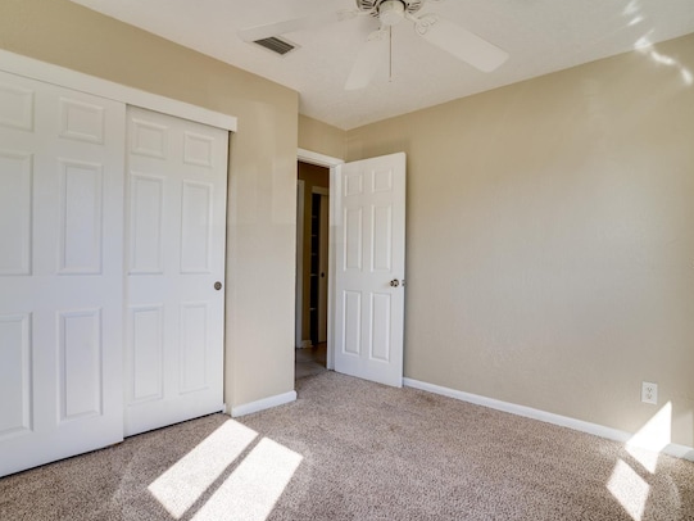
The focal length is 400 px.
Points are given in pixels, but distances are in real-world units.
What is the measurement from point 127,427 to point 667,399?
3.24 metres

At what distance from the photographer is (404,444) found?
2.42m

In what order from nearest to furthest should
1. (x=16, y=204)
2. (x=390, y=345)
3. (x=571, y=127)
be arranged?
(x=16, y=204) → (x=571, y=127) → (x=390, y=345)

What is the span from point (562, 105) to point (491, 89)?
0.54m

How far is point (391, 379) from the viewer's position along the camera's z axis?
11.7ft

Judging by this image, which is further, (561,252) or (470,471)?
(561,252)

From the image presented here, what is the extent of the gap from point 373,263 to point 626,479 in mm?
2289

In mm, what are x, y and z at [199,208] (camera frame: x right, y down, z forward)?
(-1004, -352, 2647)

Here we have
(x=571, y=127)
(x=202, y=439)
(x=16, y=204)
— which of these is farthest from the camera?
(x=571, y=127)

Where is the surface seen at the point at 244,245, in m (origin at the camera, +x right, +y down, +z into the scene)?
(-0.74, -0.11, 2.83)

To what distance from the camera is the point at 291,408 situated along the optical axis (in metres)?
2.96

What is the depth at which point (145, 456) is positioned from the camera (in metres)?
2.14

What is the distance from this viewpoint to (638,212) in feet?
8.40

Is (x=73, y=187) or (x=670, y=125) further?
(x=670, y=125)

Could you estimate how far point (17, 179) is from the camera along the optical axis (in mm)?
1898

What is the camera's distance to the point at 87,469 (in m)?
1.98

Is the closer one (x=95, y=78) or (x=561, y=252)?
(x=95, y=78)

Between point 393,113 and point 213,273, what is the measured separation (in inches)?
85.8

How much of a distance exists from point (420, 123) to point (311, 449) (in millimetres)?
2779

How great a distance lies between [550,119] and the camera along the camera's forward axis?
2.88 meters

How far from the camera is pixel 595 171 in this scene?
2703 millimetres

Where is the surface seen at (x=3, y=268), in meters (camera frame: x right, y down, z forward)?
(-1.69, 0.04, 1.86)

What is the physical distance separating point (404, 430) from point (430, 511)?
0.86 meters
